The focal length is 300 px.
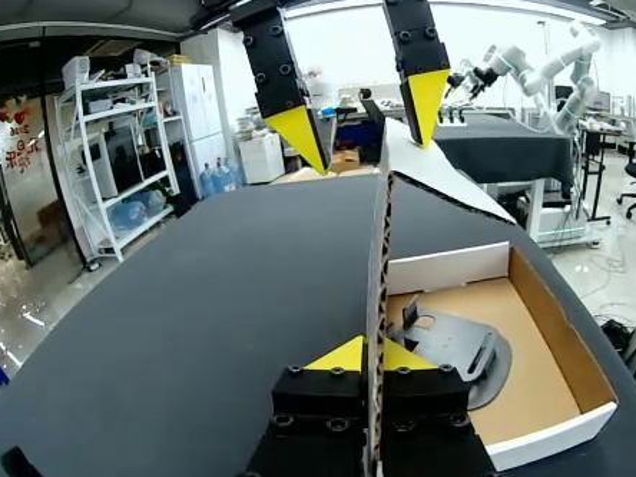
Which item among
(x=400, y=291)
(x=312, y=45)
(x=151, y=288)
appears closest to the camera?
(x=400, y=291)

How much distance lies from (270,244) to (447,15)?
202.56 inches

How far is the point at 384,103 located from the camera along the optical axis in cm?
409.3

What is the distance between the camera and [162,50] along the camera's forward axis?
3792 mm

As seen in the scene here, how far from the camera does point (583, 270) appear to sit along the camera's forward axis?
4.055 ft

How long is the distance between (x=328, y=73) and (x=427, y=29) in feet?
16.40

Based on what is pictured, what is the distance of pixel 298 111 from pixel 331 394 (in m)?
0.11

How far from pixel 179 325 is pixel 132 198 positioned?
330.6cm

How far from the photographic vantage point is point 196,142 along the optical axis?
3.76m

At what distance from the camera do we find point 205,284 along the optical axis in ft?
1.24

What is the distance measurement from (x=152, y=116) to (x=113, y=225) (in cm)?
144.4

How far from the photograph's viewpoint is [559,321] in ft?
0.54

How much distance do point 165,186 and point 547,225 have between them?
3880 mm

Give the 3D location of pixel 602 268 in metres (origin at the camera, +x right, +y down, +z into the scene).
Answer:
(1.651, 0.199, 1.189)

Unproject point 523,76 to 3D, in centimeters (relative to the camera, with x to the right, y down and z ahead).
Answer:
(90.7, -75.3, 100.0)

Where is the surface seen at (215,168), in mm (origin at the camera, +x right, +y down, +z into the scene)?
(-1407, -923, 3861)

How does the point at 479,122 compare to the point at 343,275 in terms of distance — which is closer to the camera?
the point at 343,275

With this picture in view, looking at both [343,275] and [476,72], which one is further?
[476,72]

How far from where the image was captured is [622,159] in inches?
115.78

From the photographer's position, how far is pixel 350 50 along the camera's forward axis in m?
4.16

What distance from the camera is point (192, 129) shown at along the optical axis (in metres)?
3.67

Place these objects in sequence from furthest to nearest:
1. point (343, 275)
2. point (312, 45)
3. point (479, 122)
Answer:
point (312, 45), point (479, 122), point (343, 275)

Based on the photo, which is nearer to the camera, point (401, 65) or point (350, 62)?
point (401, 65)
